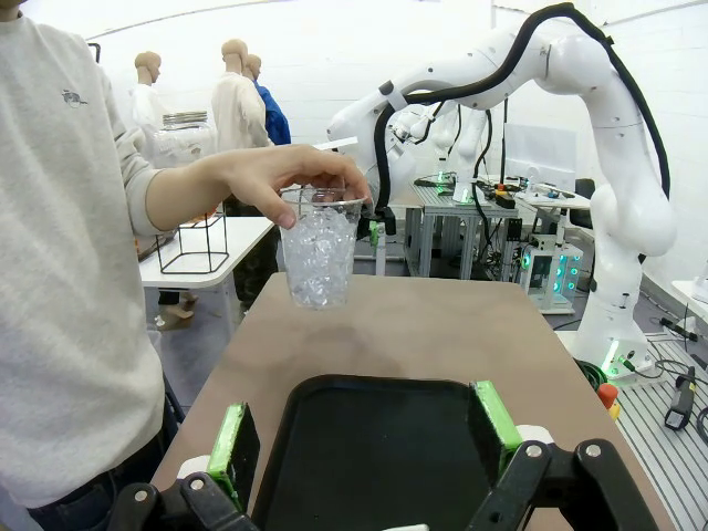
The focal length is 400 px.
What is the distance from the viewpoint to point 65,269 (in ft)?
1.02

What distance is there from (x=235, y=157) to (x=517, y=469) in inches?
15.36

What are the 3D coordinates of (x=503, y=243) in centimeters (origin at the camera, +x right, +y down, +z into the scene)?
(96.5, -18.4, 248.6)

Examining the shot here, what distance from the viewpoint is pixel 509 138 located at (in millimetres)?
2357

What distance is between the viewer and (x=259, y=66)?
2299 mm

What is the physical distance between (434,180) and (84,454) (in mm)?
2922

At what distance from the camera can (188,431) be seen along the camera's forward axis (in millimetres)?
447

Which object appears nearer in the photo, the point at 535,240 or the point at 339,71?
the point at 535,240

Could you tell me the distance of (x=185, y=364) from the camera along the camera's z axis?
1.87m

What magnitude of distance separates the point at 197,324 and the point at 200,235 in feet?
4.13

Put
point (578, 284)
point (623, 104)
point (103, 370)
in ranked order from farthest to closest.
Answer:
1. point (578, 284)
2. point (623, 104)
3. point (103, 370)

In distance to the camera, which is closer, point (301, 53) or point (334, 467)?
point (334, 467)

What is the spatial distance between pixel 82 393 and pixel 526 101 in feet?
13.30

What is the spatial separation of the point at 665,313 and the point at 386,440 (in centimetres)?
302.8

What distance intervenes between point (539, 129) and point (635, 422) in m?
1.96

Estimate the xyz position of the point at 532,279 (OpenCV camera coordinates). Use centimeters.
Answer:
(120.8, 4.9, 255.6)

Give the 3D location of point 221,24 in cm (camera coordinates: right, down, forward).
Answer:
(-136.9, -253.3, 340.3)

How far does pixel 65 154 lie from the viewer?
31.0 cm

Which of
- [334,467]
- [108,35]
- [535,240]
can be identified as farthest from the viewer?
[108,35]

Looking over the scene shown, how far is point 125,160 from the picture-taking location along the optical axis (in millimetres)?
432

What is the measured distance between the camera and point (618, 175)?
0.60m

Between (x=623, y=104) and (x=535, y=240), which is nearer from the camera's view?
(x=623, y=104)

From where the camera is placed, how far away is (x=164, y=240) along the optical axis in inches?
42.80
